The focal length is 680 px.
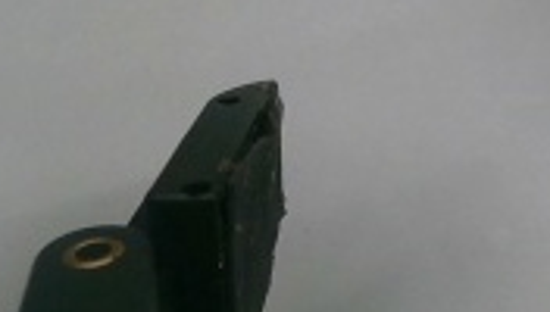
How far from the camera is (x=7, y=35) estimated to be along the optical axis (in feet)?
0.523

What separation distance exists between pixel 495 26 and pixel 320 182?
0.075 m

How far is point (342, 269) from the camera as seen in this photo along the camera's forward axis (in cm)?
13.7

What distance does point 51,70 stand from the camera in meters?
0.155

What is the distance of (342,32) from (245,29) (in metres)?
0.025

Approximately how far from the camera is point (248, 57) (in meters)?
0.165

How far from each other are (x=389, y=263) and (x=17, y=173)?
2.97 inches

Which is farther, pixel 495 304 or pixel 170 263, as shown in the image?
pixel 495 304

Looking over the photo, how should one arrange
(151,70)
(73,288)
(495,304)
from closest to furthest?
(73,288) → (495,304) → (151,70)

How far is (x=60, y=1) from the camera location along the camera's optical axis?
0.549 feet

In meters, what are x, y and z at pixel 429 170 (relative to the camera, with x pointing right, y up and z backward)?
(0.036, -0.003, -0.153)

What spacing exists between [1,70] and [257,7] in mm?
61

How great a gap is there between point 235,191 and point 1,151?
0.270ft

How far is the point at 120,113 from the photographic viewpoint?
0.151 meters

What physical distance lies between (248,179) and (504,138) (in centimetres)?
9.9

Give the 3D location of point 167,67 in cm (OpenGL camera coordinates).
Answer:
(-2.4, 2.1, -16.0)

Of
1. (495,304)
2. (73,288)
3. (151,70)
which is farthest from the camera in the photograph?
(151,70)

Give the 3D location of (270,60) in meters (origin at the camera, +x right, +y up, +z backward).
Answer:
(-0.001, 0.023, -0.166)

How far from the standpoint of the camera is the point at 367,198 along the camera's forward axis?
0.146m

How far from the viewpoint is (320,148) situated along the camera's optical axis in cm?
15.2

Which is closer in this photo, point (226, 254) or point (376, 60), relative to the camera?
point (226, 254)

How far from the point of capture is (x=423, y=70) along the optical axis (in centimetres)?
17.0
